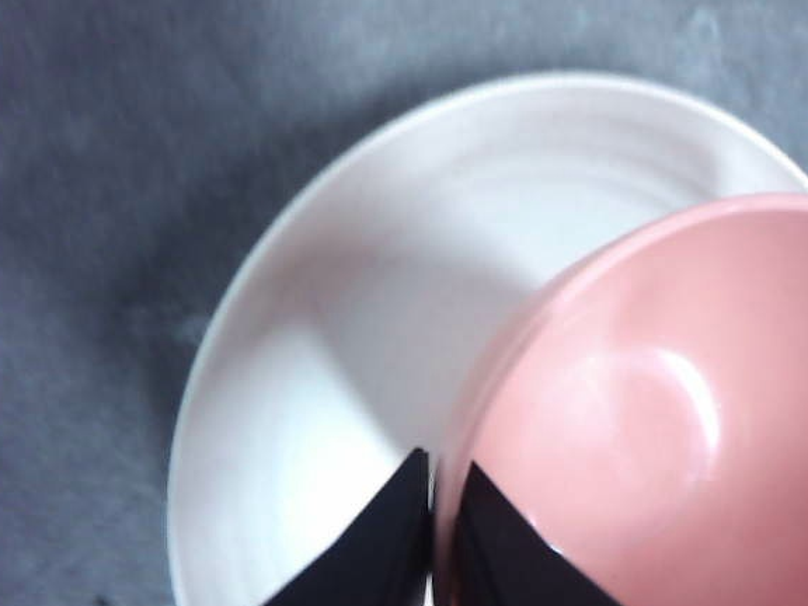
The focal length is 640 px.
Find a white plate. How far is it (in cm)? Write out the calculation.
Location: (355, 316)
Endpoints: (170, 480), (686, 95)
Apparent size = √((686 - 170)² + (480 - 95)²) = 644 px
Real size ≈ 15.3 cm
Distance = focal length × real size / apparent size = 640 × 15.3 / 644 = 15.2 cm
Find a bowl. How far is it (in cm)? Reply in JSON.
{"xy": [674, 411], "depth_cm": 16.3}
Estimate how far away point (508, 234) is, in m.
0.172
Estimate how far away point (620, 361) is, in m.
0.159
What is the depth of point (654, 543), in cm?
15.9
